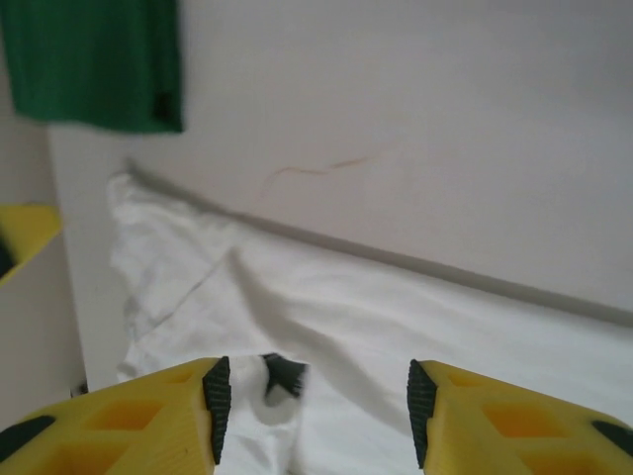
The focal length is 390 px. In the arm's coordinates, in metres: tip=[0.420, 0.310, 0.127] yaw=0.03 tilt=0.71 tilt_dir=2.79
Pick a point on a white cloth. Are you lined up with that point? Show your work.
White cloth: pixel (219, 286)
Spot straight below the gripper: (471, 269)
Error right in the image ≈ -0.192 m
Error up in the image ≈ -0.052 m
Image right, in the arm's axes = (cos(yaw), sin(yaw)) = (cos(0.03), sin(0.03)) = (1.000, 0.030)
Image up, in the arm's axes = (-sin(yaw), cos(yaw)) = (-0.030, 1.000)
Move = error right * image right + error up * image up = -0.192 * (1.000, 0.030) + (-0.052) * (-0.030, 1.000) = (-0.190, -0.058) m
New position = tip + move = (0.420, 0.310) + (-0.190, -0.058) = (0.230, 0.252) m
Length of the move = sqrt((-0.190)^2 + (-0.058)^2) = 0.199 m
Lined up (within 0.02 m)? 0.199 >= 0.02, so no
